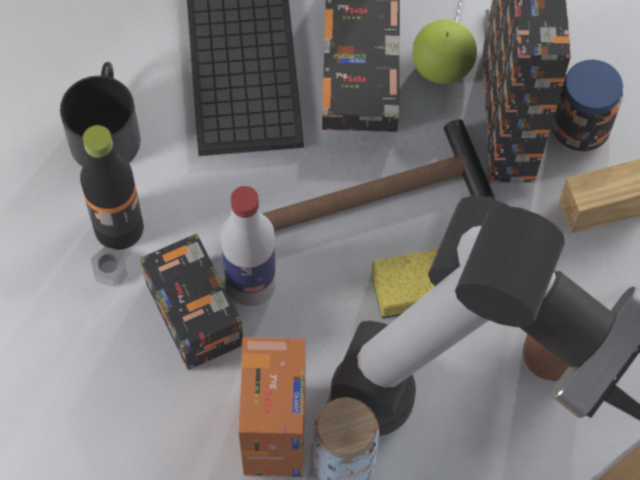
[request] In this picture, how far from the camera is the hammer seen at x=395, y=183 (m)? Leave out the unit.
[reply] 2.0
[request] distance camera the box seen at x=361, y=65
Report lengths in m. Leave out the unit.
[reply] 2.0
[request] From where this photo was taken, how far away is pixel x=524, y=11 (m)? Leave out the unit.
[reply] 1.8
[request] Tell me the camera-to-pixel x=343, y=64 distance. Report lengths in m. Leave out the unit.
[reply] 2.0
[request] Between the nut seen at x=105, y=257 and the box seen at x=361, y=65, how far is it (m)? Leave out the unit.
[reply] 0.4
